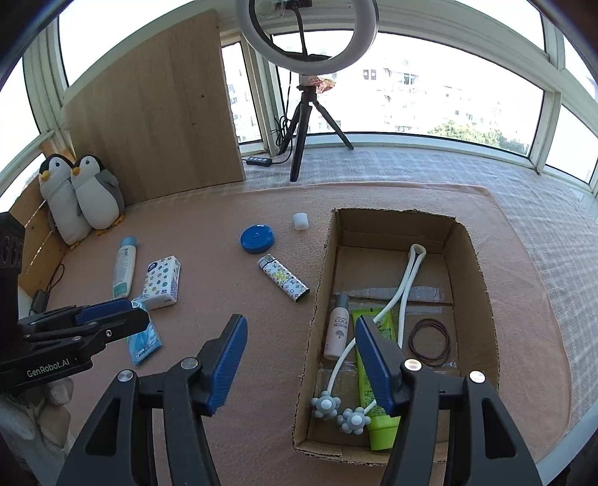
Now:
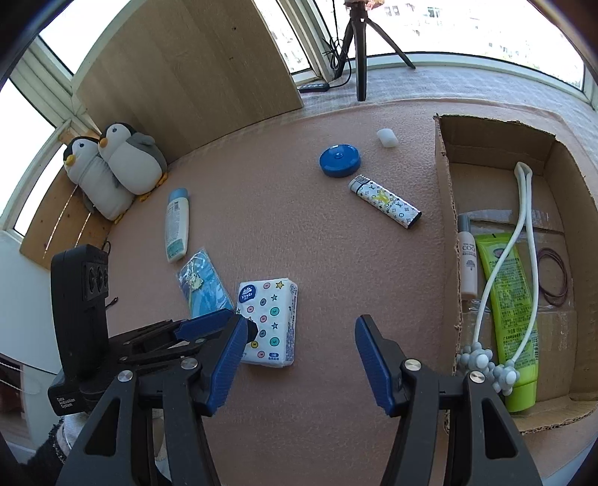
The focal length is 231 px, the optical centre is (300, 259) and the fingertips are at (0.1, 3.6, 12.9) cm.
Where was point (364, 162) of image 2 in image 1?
[276, 242]
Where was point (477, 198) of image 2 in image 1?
[363, 277]
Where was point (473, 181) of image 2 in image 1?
[364, 262]
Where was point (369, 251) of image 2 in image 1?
[263, 317]
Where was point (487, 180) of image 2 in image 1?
[378, 261]
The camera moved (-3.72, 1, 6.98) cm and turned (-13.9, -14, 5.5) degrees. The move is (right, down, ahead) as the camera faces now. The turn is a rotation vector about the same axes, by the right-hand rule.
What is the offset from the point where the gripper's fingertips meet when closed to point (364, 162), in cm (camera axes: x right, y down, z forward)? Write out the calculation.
Same point in image 1: (276, 242)
Lens distortion: too large to triangulate
Estimated depth ≈ 25.4 cm
Right of the camera ≈ 7.8 cm
Down from the camera ≈ -11.7 cm
From the fingertips = (right, down, depth) - fingertips = (7.8, -11.7, 25.4) - (0.1, 3.6, 12.9) = (7.7, -15.3, 12.5) cm
Would the fingertips close on that exact spot? no
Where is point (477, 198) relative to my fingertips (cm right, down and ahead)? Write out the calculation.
Same point in image 1: (363, 277)
Lens distortion: too large to triangulate
Estimated depth ≈ 17.5 cm
Right of the camera ≈ 17.8 cm
Down from the camera ≈ -6.2 cm
From the fingertips = (right, down, depth) - fingertips = (17.8, -6.2, 17.5) - (0.1, 3.6, 12.9) = (17.7, -9.8, 4.6) cm
Would the fingertips close on that exact spot? no
